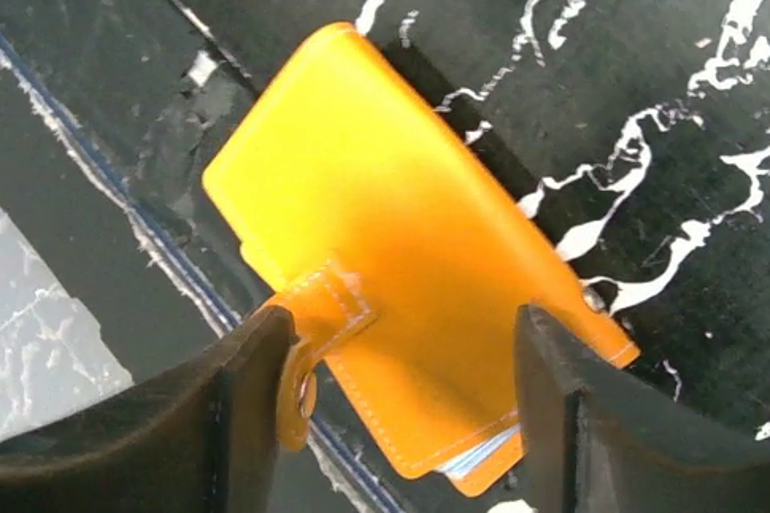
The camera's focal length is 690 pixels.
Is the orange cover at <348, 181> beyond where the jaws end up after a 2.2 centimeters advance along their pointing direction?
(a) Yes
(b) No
(a) Yes
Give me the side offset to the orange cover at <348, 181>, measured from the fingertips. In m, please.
0.013 meters to the left
